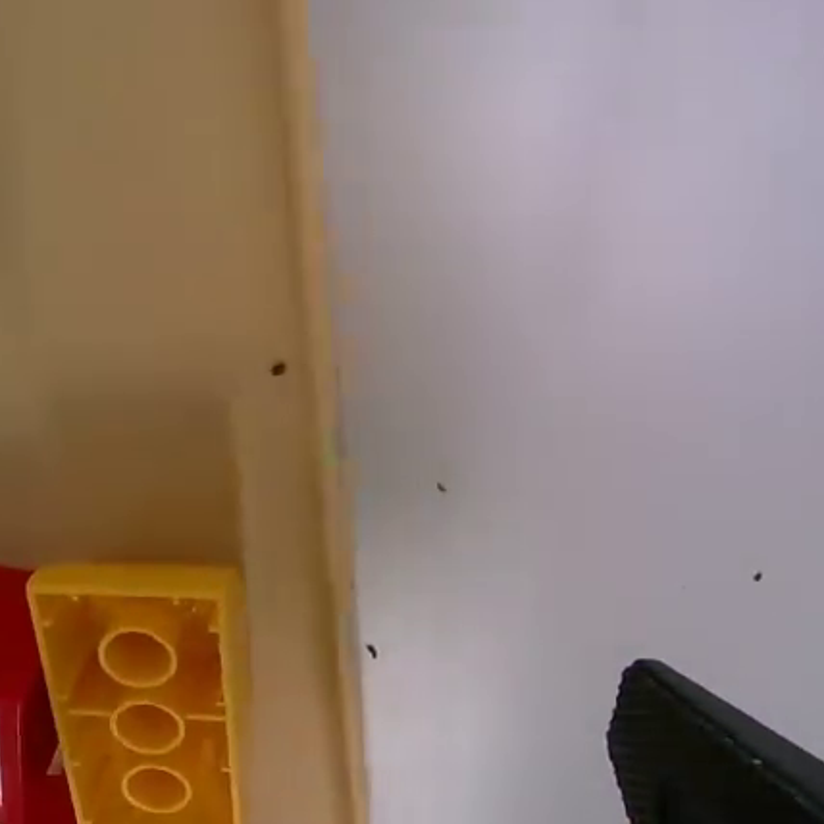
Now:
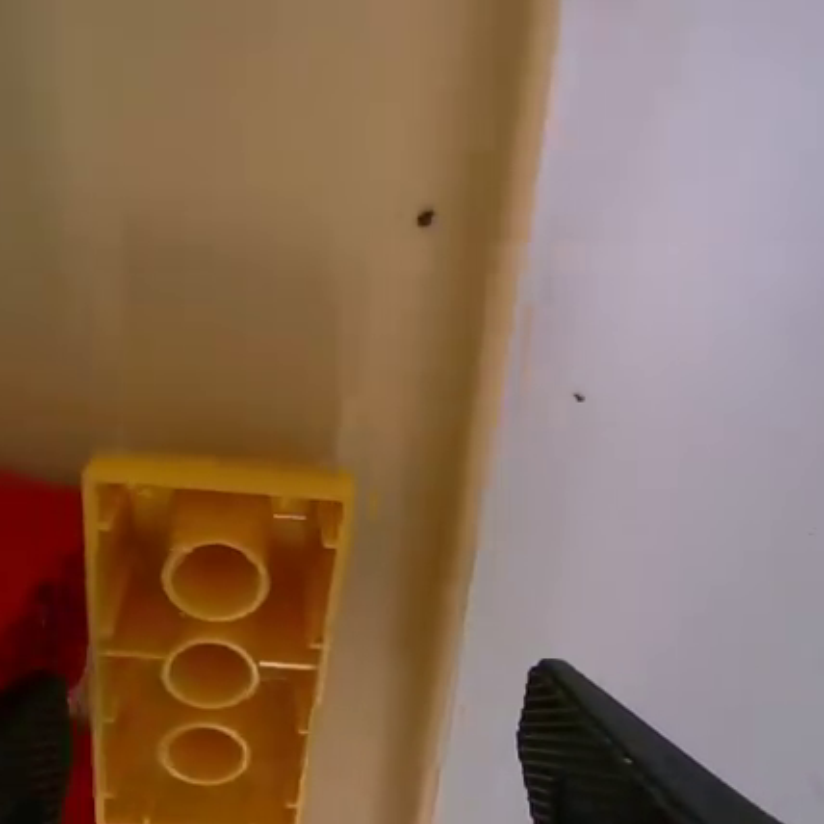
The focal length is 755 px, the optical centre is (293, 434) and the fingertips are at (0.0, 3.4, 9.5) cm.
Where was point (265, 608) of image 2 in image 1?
[178, 676]
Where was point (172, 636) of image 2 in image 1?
[114, 699]
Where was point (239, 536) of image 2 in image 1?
[149, 624]
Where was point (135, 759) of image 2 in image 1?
[105, 795]
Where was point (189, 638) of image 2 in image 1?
[126, 700]
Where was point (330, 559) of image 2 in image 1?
[216, 639]
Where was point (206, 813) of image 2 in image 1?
out of view
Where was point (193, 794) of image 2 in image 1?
[155, 821]
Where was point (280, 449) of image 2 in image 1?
[197, 542]
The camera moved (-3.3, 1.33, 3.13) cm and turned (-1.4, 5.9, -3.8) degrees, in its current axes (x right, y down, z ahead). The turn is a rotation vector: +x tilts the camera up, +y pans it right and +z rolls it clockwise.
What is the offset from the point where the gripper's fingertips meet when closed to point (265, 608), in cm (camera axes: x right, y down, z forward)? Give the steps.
Same point in image 1: (178, 676)
Lens distortion: small
With the camera's turn undone = (178, 676) rotated by (1.4, -5.9, 3.8) degrees = (83, 650)
Disparity in x = 83 - 265 = -182 px
Pixels from centre = 83 - 293 = -210 px
Depth = (focal length * move right - pixels from centre * move ahead) / disparity = (755 * (-3.3) - (-210) * 3.13) / (-182) = (-2491.5 - (-657.3)) / (-182) = -1834.2 / (-182) = 10.1 cm
Right of the camera = (x - centre x) * depth / focal length = (265 - 293) * 10.1 / 755 = -0.4 cm
Down from the camera = (y - centre y) * depth / focal length = (608 - 434) * 10.1 / 755 = 2.3 cm
From the fingertips = (right, down, depth) - fingertips = (-0.4, 2.3, 10.1) - (0.0, 3.4, 9.5) = (-0.4, -1.1, 0.6) cm
Would closing now pinch that exact spot? maybe
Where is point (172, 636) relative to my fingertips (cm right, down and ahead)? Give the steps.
Same point in image 1: (114, 699)
Lens distortion: small
With the camera's turn undone = (114, 699) rotated by (1.4, -5.9, 3.8) degrees = (14, 671)
Disparity in x = 14 - 172 = -158 px
Pixels from centre = 14 - 293 = -279 px
Depth = (focal length * move right - pixels from centre * move ahead) / disparity = (755 * (-3.3) - (-279) * 3.13) / (-158) = (-2491.5 - (-873.27)) / (-158) = -1618.23 / (-158) = 10.2 cm
Right of the camera = (x - centre x) * depth / focal length = (172 - 293) * 10.2 / 755 = -1.6 cm
Down from the camera = (y - centre y) * depth / focal length = (636 - 434) * 10.2 / 755 = 2.7 cm
From the fingertips = (right, down, depth) - fingertips = (-1.6, 2.7, 10.2) - (0.0, 3.4, 9.5) = (-1.6, -0.7, 0.7) cm
Would closing now pinch that exact spot? maybe
